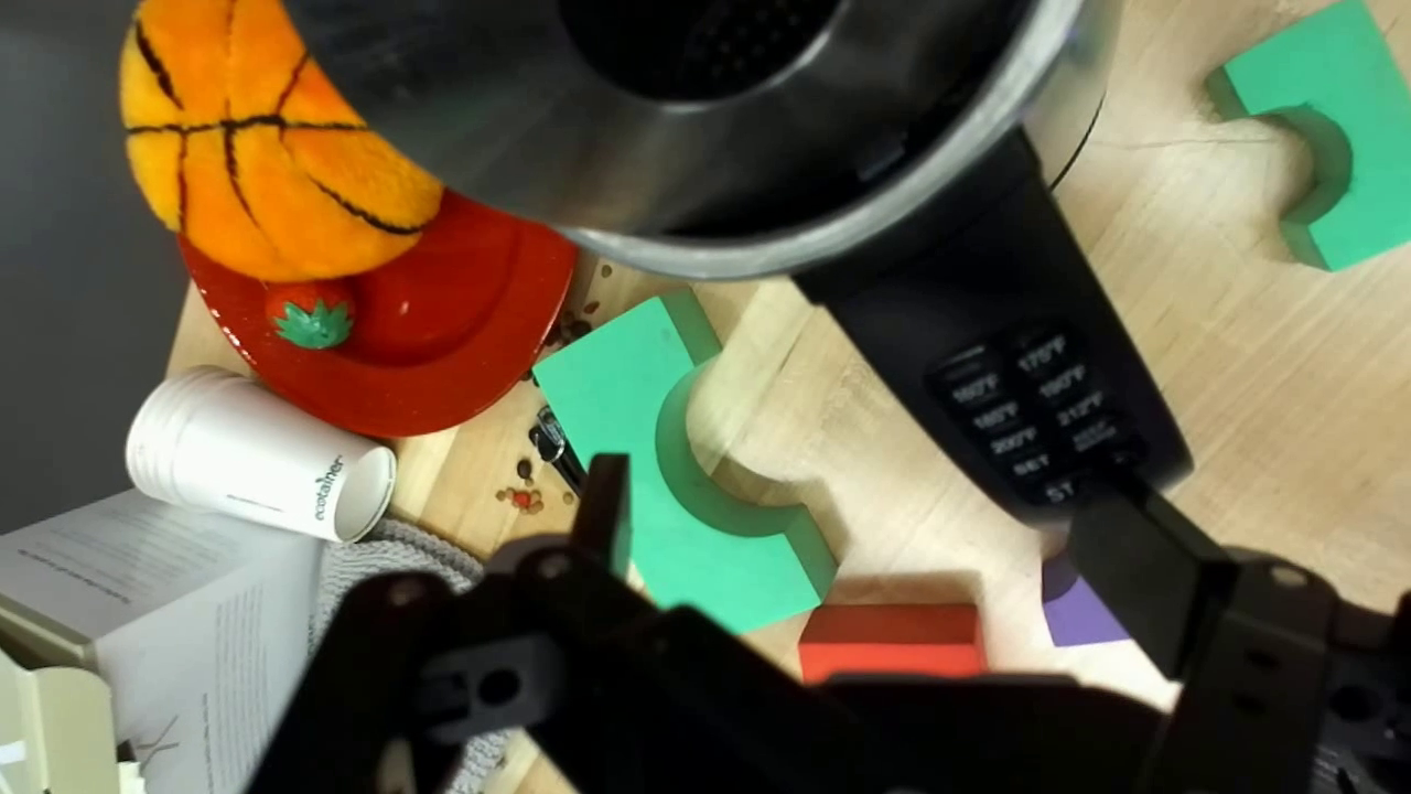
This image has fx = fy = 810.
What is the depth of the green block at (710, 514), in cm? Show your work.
Physical span ≈ 15.2 cm
Endpoints: (607, 323), (768, 623)
Span in the image = sqrt((768 - 607)^2 + (623 - 323)^2) = 340 px
Depth = focal length * physical span / span in the image = 810 * 15.2 / 340 = 36.2 cm
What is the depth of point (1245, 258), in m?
0.299
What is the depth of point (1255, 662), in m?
0.090
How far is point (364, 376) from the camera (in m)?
0.438
